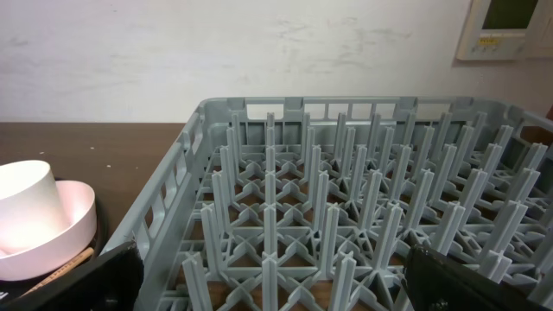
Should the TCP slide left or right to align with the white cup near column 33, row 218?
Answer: Left.
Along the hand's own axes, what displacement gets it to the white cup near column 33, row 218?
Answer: Left by 9.4 inches, down by 4.0 inches and forward by 5.9 inches.
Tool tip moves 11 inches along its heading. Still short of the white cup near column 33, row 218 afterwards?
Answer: No.
